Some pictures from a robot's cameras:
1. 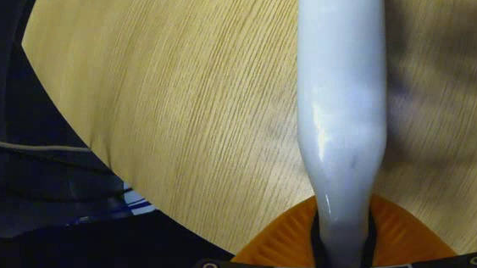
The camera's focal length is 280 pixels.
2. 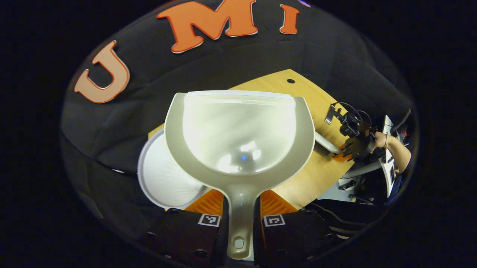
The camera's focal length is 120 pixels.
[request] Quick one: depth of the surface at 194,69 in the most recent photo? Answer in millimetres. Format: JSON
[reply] {"estimate_mm": 345}
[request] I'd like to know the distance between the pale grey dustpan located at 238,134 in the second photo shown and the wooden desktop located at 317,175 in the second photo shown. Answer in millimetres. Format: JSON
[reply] {"estimate_mm": 359}
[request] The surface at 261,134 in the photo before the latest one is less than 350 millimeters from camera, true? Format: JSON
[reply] {"estimate": true}
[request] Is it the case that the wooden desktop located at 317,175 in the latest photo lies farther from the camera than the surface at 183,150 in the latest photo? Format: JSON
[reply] {"estimate": true}
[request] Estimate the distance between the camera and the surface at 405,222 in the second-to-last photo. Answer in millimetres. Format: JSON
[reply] {"estimate_mm": 95}
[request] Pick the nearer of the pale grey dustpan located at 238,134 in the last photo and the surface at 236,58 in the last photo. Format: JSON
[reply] {"estimate": "pale grey dustpan located at 238,134 in the last photo"}
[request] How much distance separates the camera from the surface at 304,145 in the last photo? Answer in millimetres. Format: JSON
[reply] {"estimate_mm": 140}
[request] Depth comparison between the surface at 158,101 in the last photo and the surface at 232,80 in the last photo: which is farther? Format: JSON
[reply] {"estimate": "surface at 232,80 in the last photo"}
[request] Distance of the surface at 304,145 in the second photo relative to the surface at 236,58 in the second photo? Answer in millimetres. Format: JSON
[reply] {"estimate_mm": 443}
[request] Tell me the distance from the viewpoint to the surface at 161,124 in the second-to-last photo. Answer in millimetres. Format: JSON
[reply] {"estimate_mm": 229}
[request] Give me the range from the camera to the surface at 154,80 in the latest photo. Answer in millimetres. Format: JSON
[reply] {"estimate_mm": 291}
